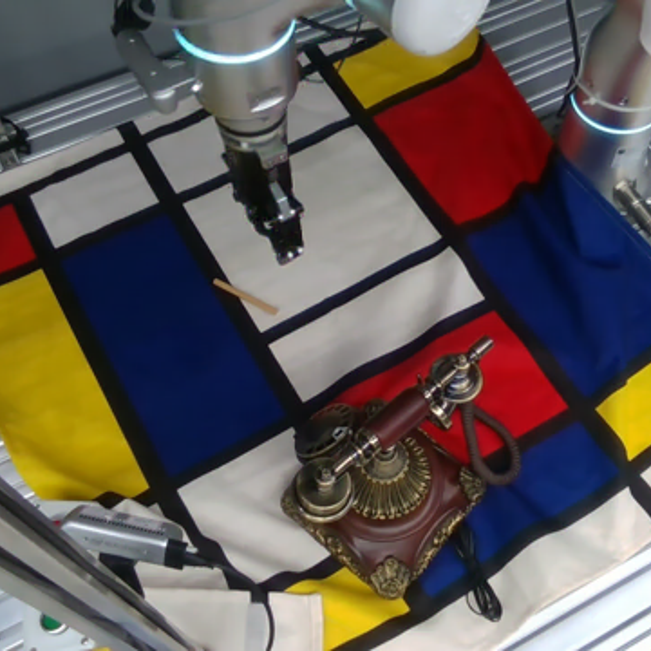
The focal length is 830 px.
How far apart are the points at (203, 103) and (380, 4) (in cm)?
20.1
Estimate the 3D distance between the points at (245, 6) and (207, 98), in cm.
11.6
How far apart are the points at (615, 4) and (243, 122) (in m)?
0.470
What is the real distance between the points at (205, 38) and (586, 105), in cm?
57.0
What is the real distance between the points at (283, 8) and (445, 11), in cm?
13.7
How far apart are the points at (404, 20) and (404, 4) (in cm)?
1.2
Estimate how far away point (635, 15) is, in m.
0.921
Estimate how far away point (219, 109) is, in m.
0.739
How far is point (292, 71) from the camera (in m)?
0.737
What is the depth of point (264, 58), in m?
0.699
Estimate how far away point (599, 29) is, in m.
1.000
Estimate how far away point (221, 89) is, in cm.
71.5
